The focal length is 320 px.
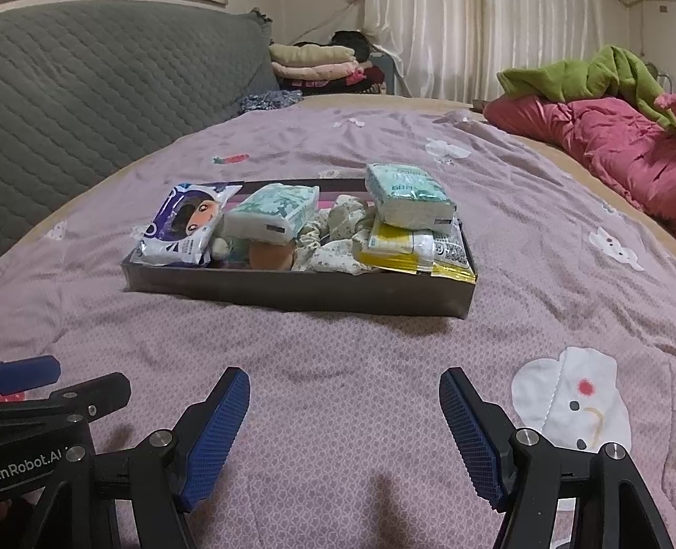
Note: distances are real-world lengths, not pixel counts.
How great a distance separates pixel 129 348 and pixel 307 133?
0.628 metres

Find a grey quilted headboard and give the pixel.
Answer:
[64, 84]

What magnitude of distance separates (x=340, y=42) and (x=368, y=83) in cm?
85.6

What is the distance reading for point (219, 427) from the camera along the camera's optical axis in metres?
0.086

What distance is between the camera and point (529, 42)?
190.2 centimetres

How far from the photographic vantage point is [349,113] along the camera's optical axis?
0.900m

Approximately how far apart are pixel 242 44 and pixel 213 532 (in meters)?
1.767

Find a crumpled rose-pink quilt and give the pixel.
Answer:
(668, 179)

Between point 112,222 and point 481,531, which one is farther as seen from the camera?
point 112,222

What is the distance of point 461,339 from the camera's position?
20.7 cm

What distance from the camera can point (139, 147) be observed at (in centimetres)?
75.4

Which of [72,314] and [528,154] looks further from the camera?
[528,154]

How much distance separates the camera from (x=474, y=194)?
1.363 ft

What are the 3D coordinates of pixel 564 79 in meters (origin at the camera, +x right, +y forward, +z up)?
(0.717, 0.709, 0.641)

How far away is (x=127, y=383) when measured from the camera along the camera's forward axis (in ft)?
0.459

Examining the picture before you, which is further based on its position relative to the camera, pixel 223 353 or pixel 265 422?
pixel 223 353

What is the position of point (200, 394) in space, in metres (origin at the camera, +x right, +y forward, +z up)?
(-0.089, 0.184, -0.076)

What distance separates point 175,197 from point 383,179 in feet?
0.633

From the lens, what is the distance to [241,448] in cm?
15.0
